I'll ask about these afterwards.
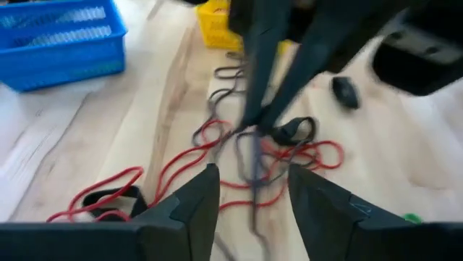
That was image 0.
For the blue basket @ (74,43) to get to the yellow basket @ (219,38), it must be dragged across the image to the right.
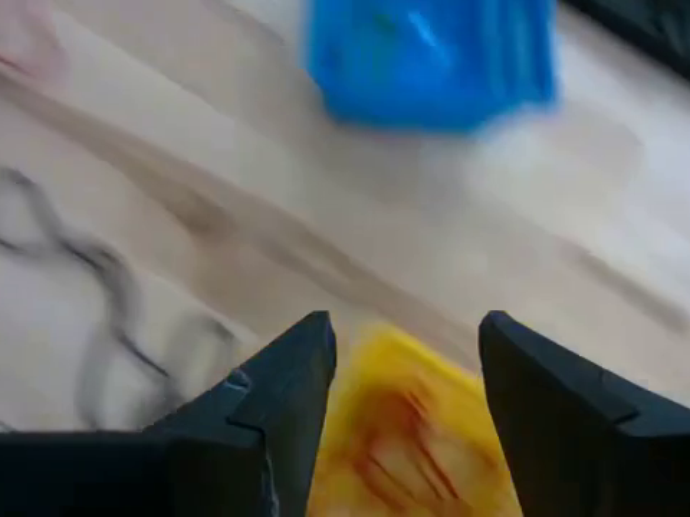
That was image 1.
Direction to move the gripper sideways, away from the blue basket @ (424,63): left.
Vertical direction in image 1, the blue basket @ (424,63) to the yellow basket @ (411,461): down.
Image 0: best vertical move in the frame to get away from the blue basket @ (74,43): down
